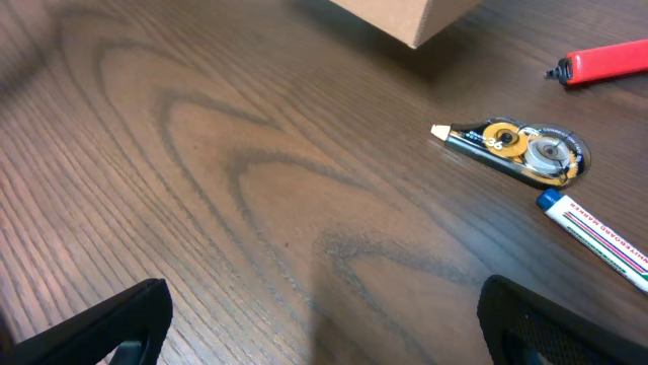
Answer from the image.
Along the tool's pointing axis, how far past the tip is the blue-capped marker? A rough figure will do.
approx. 8 centimetres
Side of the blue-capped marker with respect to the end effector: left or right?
right
